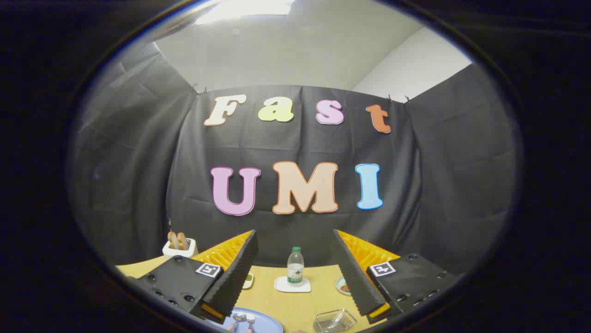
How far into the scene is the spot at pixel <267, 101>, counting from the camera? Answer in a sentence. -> The estimated depth of the spot at pixel <267, 101> from the camera is 36.1 in.
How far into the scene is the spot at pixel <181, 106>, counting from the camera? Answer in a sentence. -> The estimated depth of the spot at pixel <181, 106> from the camera is 33.7 in.
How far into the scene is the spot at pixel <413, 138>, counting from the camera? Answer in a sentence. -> The estimated depth of the spot at pixel <413, 138> from the camera is 33.2 in.
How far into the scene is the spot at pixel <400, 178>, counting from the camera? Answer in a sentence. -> The estimated depth of the spot at pixel <400, 178> from the camera is 30.5 in.
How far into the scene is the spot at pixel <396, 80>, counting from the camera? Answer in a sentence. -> The estimated depth of the spot at pixel <396, 80> from the camera is 42.8 in.
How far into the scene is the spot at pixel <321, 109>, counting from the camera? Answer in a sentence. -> The estimated depth of the spot at pixel <321, 109> from the camera is 35.9 in.
